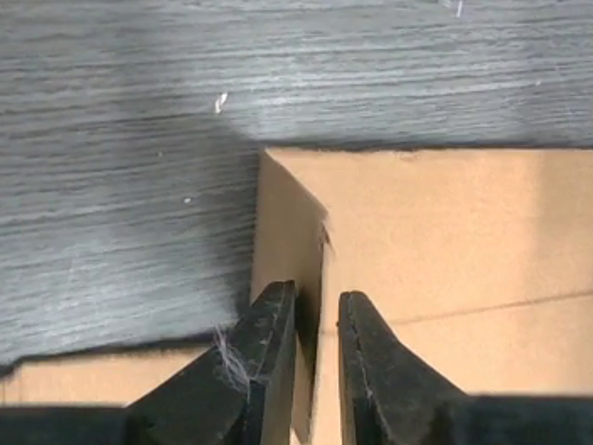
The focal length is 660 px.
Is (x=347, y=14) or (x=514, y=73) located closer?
(x=347, y=14)

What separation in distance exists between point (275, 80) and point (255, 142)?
0.018 metres

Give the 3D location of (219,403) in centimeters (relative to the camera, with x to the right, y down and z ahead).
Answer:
(-0.9, 2.2, 8.1)

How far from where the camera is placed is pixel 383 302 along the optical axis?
22.2 centimetres

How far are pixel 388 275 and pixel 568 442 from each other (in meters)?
0.187

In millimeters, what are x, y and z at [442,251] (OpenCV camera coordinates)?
(50, 10, 226)

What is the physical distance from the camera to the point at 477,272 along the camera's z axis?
23.5 centimetres

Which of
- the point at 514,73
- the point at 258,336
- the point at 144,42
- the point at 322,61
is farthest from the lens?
the point at 514,73

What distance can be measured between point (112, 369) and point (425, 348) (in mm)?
109

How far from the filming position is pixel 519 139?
225mm

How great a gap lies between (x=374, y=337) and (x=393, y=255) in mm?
112

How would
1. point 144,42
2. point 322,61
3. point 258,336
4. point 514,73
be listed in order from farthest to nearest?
1. point 514,73
2. point 322,61
3. point 144,42
4. point 258,336

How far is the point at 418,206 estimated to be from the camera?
216 millimetres

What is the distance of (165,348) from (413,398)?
4.94 inches

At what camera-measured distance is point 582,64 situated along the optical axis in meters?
0.225

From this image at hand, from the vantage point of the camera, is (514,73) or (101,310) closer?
(101,310)

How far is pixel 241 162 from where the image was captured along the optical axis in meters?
0.186

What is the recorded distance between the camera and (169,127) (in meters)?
0.174

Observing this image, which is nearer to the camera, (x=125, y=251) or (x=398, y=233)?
(x=125, y=251)

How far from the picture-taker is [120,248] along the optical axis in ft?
0.590

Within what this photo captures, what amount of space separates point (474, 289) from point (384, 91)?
8.4 cm

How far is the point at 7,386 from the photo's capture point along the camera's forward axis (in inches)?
7.08

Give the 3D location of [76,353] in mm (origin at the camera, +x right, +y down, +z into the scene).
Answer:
(-61, 36, 185)
